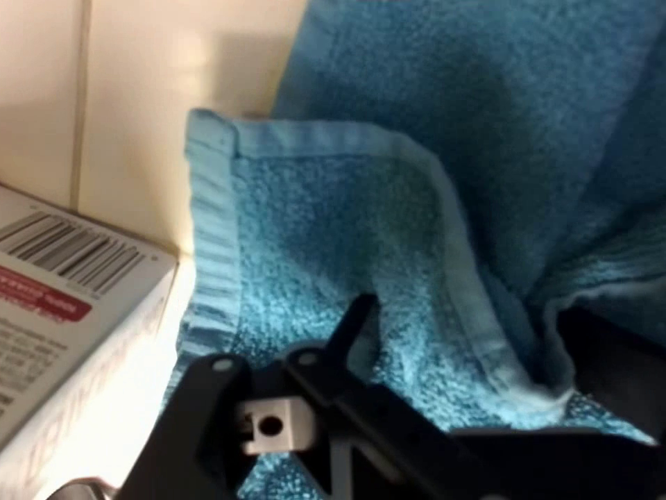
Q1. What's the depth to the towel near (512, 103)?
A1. roughly 12.3 centimeters

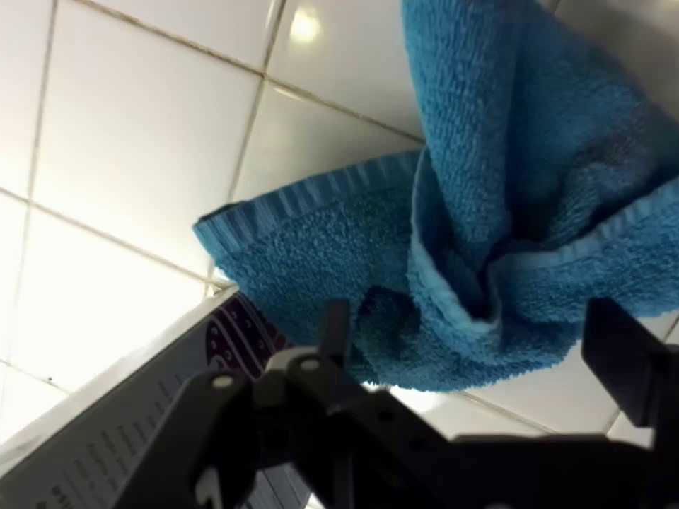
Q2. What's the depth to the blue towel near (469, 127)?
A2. roughly 16.8 centimeters

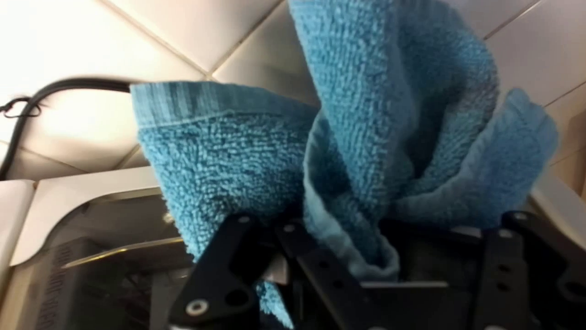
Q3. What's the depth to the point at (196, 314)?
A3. roughly 8.0 centimeters

